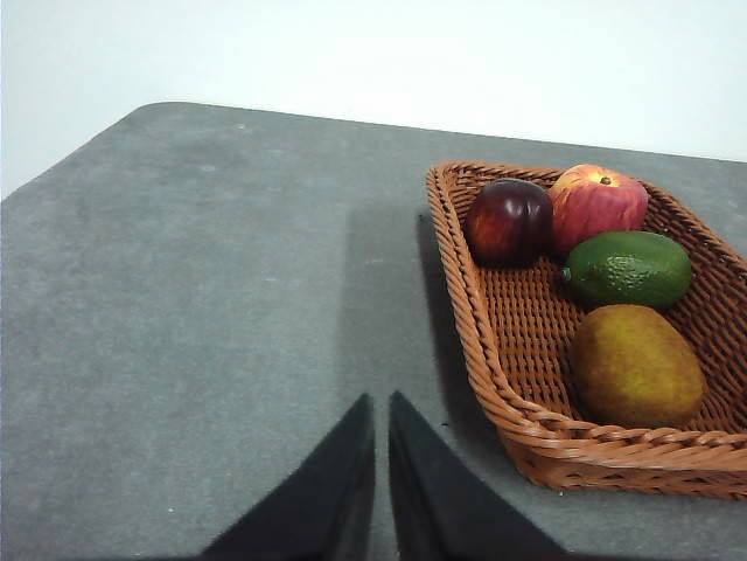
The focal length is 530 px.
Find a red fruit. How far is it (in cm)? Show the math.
Position in the image: (509, 216)
Edges: (508, 179), (508, 264)
Span in pixels = 264 − 179 = 85 px
Physical span ≈ 6.2 cm
Distance = focal length × physical span / span in pixels = 530 × 6.2 / 85 = 38.7 cm
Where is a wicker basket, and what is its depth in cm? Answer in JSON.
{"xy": [517, 318], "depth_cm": 34.7}
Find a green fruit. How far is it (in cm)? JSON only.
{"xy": [615, 268], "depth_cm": 33.6}
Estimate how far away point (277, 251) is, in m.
0.41
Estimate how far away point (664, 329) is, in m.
0.27
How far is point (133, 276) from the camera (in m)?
0.36
